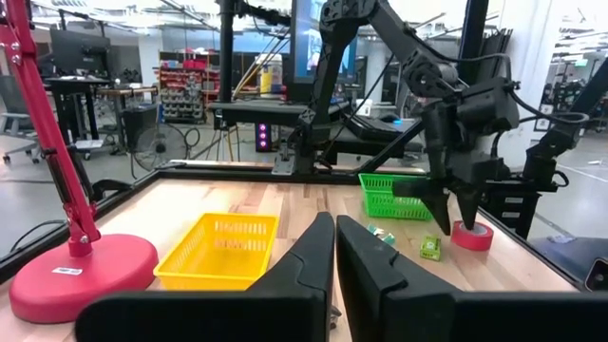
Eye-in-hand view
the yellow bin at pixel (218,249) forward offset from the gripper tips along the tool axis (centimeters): 29
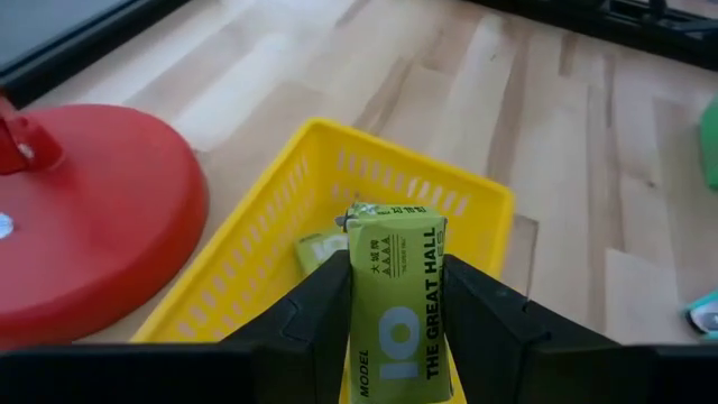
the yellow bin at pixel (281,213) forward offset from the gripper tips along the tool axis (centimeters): 8
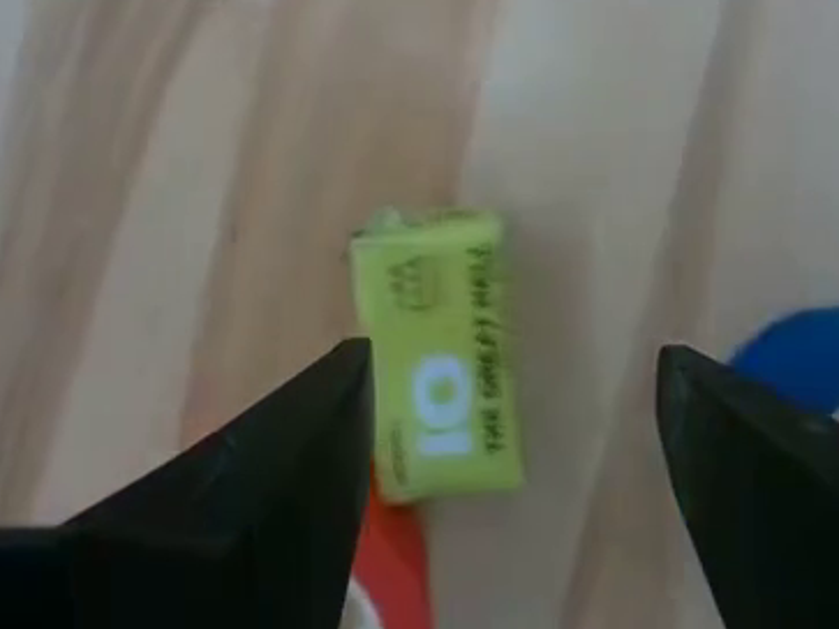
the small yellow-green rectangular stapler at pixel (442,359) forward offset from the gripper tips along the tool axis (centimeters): 3
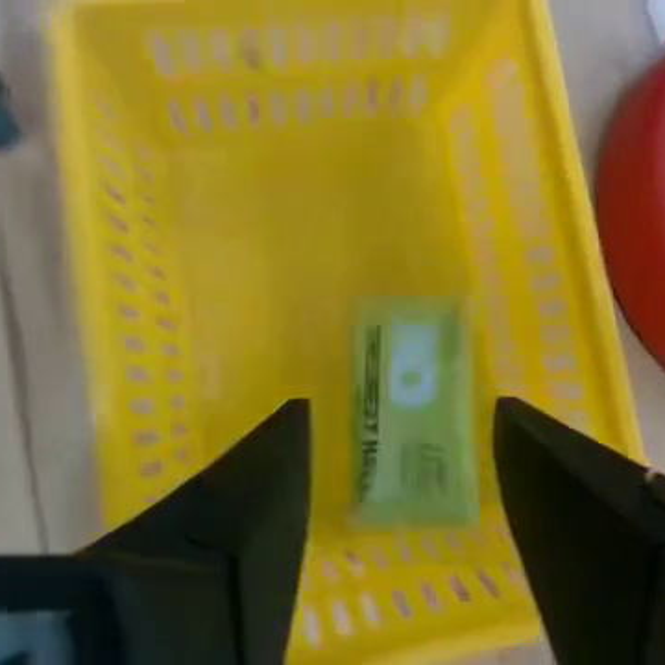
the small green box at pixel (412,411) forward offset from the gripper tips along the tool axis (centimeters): 5
